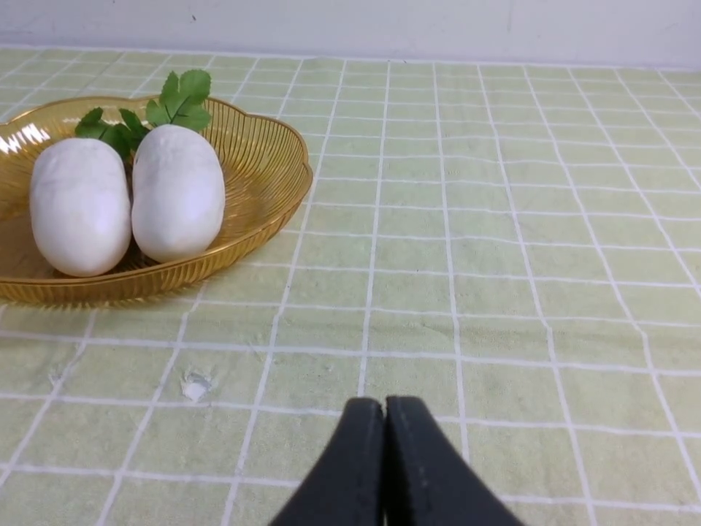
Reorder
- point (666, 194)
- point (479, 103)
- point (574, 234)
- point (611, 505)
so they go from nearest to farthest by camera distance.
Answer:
point (611, 505) < point (574, 234) < point (666, 194) < point (479, 103)

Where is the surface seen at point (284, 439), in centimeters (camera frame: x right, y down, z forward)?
(-2.9, 7.8, 29.2)

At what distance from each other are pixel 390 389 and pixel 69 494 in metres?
0.145

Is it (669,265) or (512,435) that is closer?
(512,435)

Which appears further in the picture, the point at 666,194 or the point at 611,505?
the point at 666,194

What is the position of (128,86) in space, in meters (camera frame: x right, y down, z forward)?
(-0.217, -0.173, 0.660)

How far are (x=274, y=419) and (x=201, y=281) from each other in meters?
0.116

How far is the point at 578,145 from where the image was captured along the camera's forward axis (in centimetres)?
55.1

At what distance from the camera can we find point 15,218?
17.17 inches

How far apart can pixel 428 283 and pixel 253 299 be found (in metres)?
0.103

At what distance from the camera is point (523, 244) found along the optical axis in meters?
0.424

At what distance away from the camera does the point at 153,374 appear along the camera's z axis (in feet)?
1.069

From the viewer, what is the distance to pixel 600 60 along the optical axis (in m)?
0.726

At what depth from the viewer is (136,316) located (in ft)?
1.182

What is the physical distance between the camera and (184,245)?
37.1cm

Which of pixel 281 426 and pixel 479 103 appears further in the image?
pixel 479 103

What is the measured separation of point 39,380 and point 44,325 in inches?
1.68

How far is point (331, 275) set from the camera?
395 mm

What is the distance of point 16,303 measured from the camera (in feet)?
1.208

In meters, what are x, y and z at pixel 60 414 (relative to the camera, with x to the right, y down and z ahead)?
(-0.131, 0.069, 0.304)

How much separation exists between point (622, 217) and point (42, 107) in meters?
0.424

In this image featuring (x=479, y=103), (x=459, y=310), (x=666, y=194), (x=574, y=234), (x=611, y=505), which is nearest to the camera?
(x=611, y=505)

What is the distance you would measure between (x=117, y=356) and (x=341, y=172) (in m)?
0.235
